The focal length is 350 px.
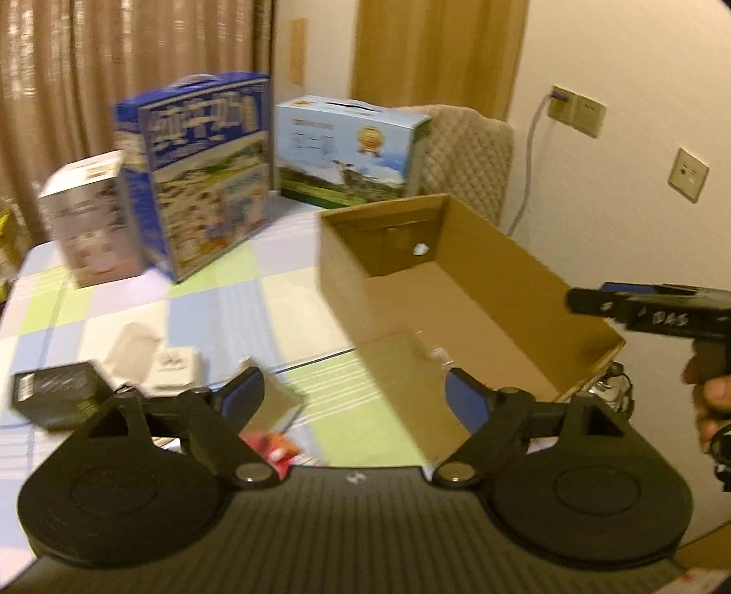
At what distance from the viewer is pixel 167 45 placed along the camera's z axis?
0.940 metres

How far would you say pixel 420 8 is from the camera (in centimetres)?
56.3

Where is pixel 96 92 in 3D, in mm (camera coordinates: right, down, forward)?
(-1072, -812, 879)

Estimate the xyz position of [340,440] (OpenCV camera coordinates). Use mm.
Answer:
(-25, 150, 340)

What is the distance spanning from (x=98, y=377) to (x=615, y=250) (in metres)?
1.007

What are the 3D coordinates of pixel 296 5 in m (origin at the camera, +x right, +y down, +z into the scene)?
(-0.214, -0.934, 0.801)

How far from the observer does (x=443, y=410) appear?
0.267m

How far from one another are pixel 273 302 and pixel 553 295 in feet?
1.221

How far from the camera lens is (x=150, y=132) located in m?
0.325

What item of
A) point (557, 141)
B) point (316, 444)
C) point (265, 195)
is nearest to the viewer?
point (316, 444)

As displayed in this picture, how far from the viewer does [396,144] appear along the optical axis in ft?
1.785

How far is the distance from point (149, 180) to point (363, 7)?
1.804 feet

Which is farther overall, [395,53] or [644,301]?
[395,53]

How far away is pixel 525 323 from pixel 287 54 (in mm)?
1175

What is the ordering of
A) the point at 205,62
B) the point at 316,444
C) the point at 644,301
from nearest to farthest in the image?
the point at 644,301, the point at 316,444, the point at 205,62

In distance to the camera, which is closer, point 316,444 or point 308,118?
point 316,444

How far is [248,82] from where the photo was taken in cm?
41.4

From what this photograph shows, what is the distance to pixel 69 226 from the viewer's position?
36.7 centimetres

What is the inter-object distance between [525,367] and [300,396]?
29.6 cm

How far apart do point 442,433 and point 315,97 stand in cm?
67.7

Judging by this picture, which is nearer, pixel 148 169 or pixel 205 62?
pixel 148 169

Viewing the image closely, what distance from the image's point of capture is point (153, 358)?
0.375 metres

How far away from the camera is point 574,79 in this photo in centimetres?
62.5
